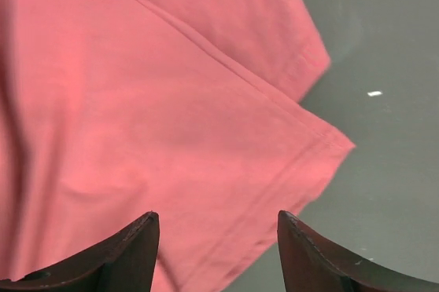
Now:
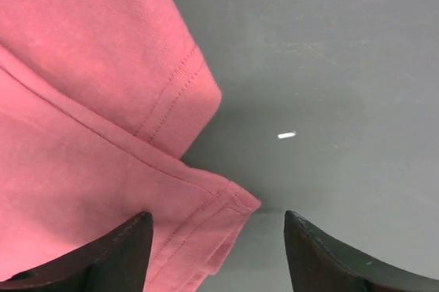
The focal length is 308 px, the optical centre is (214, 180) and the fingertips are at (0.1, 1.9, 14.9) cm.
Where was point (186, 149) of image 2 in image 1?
[303, 96]
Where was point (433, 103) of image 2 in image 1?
out of view
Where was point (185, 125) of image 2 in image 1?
[303, 77]
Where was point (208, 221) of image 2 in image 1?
[313, 157]
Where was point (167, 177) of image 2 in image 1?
[289, 116]
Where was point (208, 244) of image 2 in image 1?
[313, 174]
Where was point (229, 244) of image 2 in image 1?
[326, 178]
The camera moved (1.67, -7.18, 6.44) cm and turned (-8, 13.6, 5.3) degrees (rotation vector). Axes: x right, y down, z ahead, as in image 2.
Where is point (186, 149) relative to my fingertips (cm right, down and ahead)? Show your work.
Match in image 1: (303, 96)
Lens distortion: small
Corrected for the turn = (303, 96) rotated by (8, -13.6, -5.3) degrees = (220, 47)
Shift in y = 47 - 149 = -102 px
Pixels from centre = 47 - 180 = -133 px
Depth = (focal length × move down - pixels from centre × move ahead) / shift = (308 × (-7.18) - (-133) × 6.44) / (-102) = (-2211.44 - (-856.52)) / (-102) = -1354.92 / (-102) = 13.3 cm
Right of the camera = (x - centre x) × depth / focal length = (186 - 214) × 13.3 / 308 = -1.2 cm
Down from the camera = (y - centre y) × depth / focal length = (149 - 180) × 13.3 / 308 = -1.3 cm
From the fingertips = (right, down, depth) - fingertips = (-1.2, -1.3, 13.3) - (0.1, 1.9, 14.9) = (-1.3, -3.2, -1.6) cm
Is that point where the fingertips would close? no
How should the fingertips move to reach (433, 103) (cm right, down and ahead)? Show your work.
Match in image 1: out of view, so can't triangulate
Depth ≈ 13.4 cm
Right of the camera ≈ 9.7 cm
Down from the camera ≈ -3.4 cm
From the fingertips = (right, down, depth) - fingertips = (9.7, -3.4, 13.4) - (0.1, 1.9, 14.9) = (9.6, -5.3, -1.5) cm
Is that point where the fingertips would close? no
